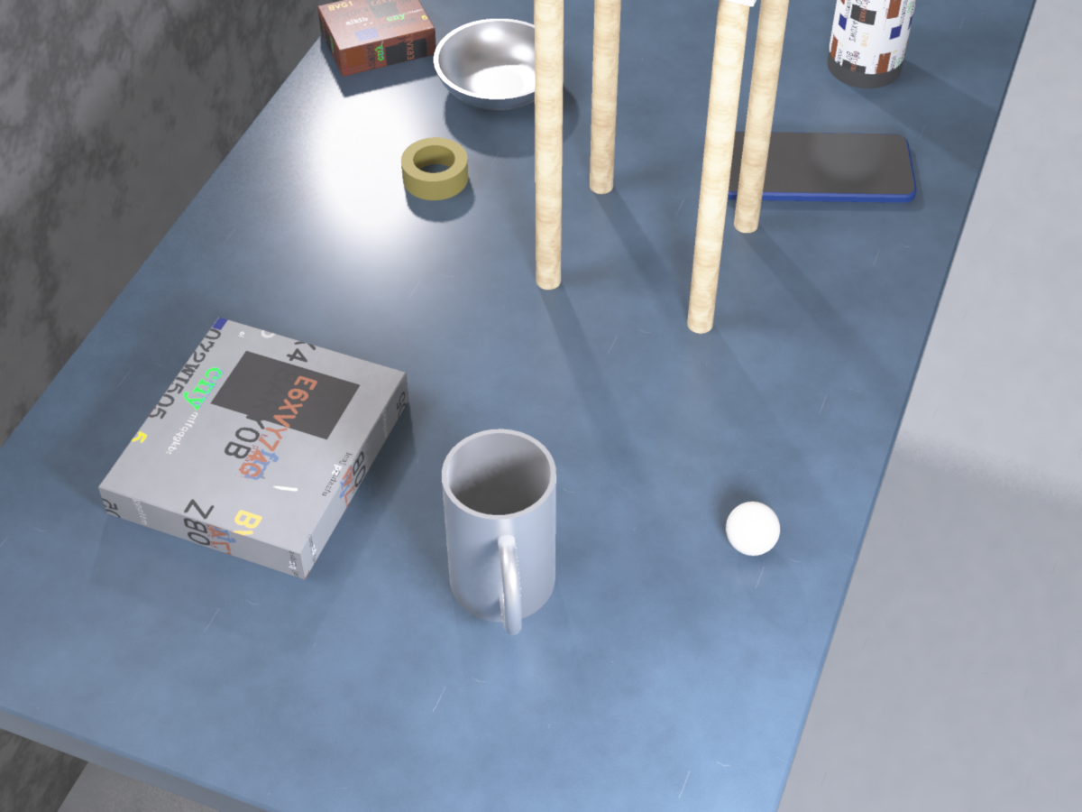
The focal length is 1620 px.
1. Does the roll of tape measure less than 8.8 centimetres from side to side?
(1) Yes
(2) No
(1) Yes
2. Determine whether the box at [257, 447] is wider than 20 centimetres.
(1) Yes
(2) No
(2) No
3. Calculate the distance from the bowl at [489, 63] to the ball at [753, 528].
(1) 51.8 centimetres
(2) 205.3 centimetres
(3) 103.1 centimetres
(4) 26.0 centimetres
(1) 51.8 centimetres
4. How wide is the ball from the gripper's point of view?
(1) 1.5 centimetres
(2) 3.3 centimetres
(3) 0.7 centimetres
(2) 3.3 centimetres
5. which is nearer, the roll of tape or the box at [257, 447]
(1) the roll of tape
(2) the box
(2) the box
